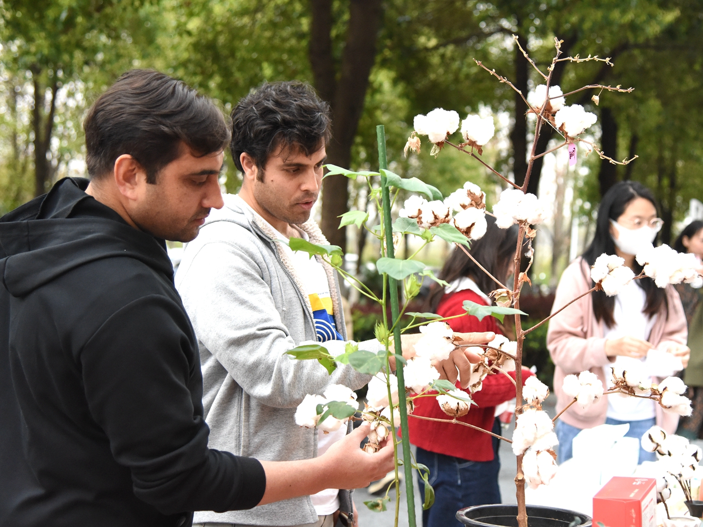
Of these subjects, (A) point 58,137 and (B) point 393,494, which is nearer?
(B) point 393,494

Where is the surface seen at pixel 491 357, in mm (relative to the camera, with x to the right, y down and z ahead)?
(307, 206, 1649)

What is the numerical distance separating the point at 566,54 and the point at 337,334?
9.76 meters

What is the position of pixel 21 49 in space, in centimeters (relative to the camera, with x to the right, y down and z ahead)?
(-410, -266, 942)

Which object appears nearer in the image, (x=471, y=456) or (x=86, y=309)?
(x=86, y=309)

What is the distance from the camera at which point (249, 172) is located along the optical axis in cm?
207

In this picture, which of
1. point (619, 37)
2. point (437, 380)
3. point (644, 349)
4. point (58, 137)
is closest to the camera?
point (437, 380)

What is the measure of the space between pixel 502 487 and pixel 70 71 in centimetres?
728

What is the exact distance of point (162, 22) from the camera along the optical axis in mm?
12580

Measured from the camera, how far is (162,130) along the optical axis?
135 cm

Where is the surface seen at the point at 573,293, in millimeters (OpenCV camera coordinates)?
(1037, 140, 3525)

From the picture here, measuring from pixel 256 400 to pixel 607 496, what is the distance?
0.85 meters

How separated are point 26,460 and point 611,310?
285cm

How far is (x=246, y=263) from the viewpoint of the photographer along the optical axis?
185cm

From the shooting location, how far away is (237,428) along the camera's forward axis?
1.86 meters

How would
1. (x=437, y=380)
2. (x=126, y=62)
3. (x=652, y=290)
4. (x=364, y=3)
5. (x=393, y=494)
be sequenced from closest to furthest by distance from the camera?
(x=437, y=380) < (x=652, y=290) < (x=393, y=494) < (x=364, y=3) < (x=126, y=62)

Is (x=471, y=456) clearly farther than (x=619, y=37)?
No

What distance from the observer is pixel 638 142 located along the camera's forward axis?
1762cm

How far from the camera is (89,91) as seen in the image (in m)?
15.0

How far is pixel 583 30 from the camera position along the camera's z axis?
9370mm

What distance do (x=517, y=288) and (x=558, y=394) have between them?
1.98 meters

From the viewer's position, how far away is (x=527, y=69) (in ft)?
41.1

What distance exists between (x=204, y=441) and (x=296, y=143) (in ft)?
3.02
